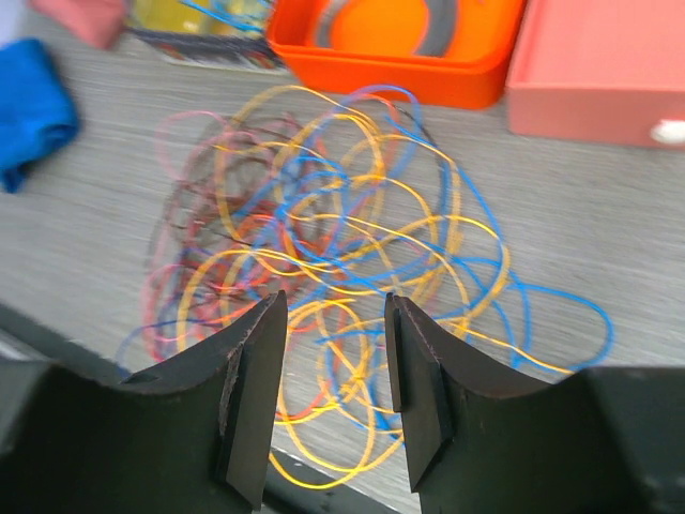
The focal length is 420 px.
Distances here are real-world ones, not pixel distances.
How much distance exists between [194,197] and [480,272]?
270 millimetres

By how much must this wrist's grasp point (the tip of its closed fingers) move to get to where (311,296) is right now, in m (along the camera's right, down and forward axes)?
(-0.022, 0.013, 0.180)

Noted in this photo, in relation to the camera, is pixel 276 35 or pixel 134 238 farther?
pixel 134 238

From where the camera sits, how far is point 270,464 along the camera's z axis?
335 millimetres

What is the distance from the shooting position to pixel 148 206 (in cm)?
42.0

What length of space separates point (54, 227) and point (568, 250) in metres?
0.514

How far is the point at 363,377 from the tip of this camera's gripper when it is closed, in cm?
17.5

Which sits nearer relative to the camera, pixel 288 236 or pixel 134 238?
pixel 288 236

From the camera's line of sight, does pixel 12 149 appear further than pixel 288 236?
Yes

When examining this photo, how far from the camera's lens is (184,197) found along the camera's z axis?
0.404m

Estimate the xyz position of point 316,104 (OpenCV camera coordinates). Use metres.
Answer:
(-0.024, -0.134, 0.367)

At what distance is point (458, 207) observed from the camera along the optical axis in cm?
30.6

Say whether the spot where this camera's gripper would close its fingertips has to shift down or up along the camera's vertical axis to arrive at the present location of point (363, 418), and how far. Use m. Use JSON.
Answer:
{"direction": "down", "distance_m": 0.099}

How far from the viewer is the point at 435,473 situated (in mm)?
82

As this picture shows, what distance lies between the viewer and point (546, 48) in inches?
11.76

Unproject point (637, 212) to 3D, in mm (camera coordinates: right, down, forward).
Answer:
(187, -28, 265)

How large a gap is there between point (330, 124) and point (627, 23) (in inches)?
8.81

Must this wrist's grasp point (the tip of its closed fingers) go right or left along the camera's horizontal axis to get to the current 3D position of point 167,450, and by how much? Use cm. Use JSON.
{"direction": "left", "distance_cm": 2.2}

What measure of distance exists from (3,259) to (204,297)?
0.305m

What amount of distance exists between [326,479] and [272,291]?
148 millimetres

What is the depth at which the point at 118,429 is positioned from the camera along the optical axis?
4.7 centimetres

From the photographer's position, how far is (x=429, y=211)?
0.313 meters

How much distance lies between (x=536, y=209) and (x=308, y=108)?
20.8 centimetres

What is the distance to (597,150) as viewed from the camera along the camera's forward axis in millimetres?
279

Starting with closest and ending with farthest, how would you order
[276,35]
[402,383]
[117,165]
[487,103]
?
[402,383] → [487,103] → [276,35] → [117,165]

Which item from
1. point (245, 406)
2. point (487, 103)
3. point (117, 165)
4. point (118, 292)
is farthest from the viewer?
point (117, 165)

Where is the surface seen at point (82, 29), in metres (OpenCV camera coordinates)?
(-0.290, -0.252, 0.460)
